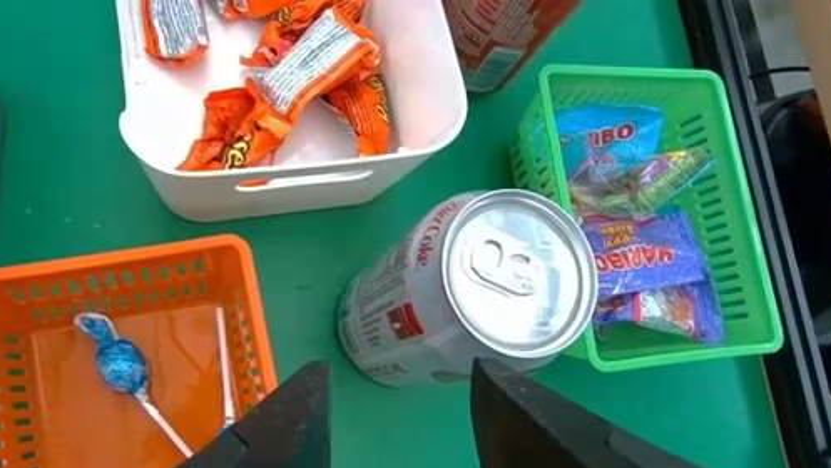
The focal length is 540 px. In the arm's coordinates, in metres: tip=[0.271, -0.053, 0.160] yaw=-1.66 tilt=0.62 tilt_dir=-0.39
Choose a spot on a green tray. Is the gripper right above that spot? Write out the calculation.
Green tray: at (723, 218)
Where the gripper would land: (296, 411)
Error right in the picture ~ 0.223 m
Error up in the picture ~ 0.102 m
Picture right, in the arm's axes = (cos(yaw), sin(yaw)) = (cos(-1.66), sin(-1.66)) = (-0.089, -0.996)
Picture up, in the arm's axes = (-sin(yaw), cos(yaw)) = (0.996, -0.089)
Move = error right * picture right + error up * picture up = 0.223 * (-0.089, -0.996) + 0.102 * (0.996, -0.089) = (0.082, -0.231) m
Target = tip + move = (0.271, -0.053) + (0.082, -0.231) = (0.353, -0.284) m
Length of the move = sqrt(0.082**2 + (-0.231)**2) = 0.245 m
Lined up (within 0.02 m)? 0.245 >= 0.02, so no
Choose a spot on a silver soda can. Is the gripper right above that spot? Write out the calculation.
Silver soda can: at (472, 310)
Where the gripper would land: (296, 411)
Error right in the picture ~ 0.037 m
Error up in the picture ~ 0.026 m
Picture right, in the arm's axes = (cos(yaw), sin(yaw)) = (cos(-1.66), sin(-1.66)) = (-0.089, -0.996)
Picture up, in the arm's axes = (-sin(yaw), cos(yaw)) = (0.996, -0.089)
Move = error right * picture right + error up * picture up = 0.037 * (-0.089, -0.996) + 0.026 * (0.996, -0.089) = (0.023, -0.039) m
Target = tip + move = (0.271, -0.053) + (0.023, -0.039) = (0.294, -0.092) m
Length of the move = sqrt(0.023**2 + (-0.039)**2) = 0.045 m
Lined up (within 0.02 m)? 0.045 >= 0.02, so no
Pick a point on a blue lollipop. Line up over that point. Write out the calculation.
Blue lollipop: at (122, 370)
Where the gripper would land: (296, 411)
Error right in the picture ~ -0.078 m
Error up in the picture ~ 0.015 m
Picture right, in the arm's axes = (cos(yaw), sin(yaw)) = (cos(-1.66), sin(-1.66)) = (-0.089, -0.996)
Picture up, in the arm's axes = (-sin(yaw), cos(yaw)) = (0.996, -0.089)
Move = error right * picture right + error up * picture up = -0.078 * (-0.089, -0.996) + 0.015 * (0.996, -0.089) = (0.022, 0.076) m
Target = tip + move = (0.271, -0.053) + (0.022, 0.076) = (0.293, 0.023) m
Length of the move = sqrt(0.022**2 + 0.076**2) = 0.079 m
Lined up already (within 0.02 m)? 0.079 >= 0.02, so no
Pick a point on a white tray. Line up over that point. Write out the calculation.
White tray: at (315, 147)
Where the gripper would land: (296, 411)
Error right in the picture ~ 0.005 m
Error up in the picture ~ 0.136 m
Picture right, in the arm's axes = (cos(yaw), sin(yaw)) = (cos(-1.66), sin(-1.66)) = (-0.089, -0.996)
Picture up, in the arm's axes = (-sin(yaw), cos(yaw)) = (0.996, -0.089)
Move = error right * picture right + error up * picture up = 0.005 * (-0.089, -0.996) + 0.136 * (0.996, -0.089) = (0.135, -0.017) m
Target = tip + move = (0.271, -0.053) + (0.135, -0.017) = (0.406, -0.070) m
Length of the move = sqrt(0.135**2 + (-0.017)**2) = 0.136 m
Lined up already (within 0.02 m)? 0.136 >= 0.02, so no
